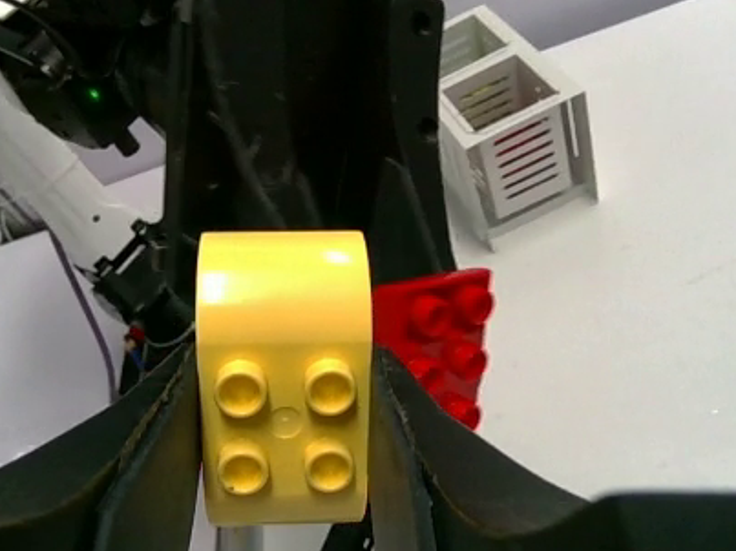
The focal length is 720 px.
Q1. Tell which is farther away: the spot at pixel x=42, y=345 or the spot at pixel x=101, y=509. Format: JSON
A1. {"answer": "spot at pixel x=42, y=345"}

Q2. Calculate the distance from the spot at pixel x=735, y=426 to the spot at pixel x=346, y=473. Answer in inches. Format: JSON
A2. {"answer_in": 18.3}

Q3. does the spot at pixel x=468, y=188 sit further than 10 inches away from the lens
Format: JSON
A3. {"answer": true}

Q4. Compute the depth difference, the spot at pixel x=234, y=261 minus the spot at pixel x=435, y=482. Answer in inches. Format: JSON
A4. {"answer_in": 2.0}

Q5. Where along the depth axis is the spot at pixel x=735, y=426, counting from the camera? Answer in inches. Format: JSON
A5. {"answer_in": 20.1}

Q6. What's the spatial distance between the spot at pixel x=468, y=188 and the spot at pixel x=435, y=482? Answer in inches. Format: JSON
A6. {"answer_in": 23.3}

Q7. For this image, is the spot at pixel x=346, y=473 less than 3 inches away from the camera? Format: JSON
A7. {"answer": false}

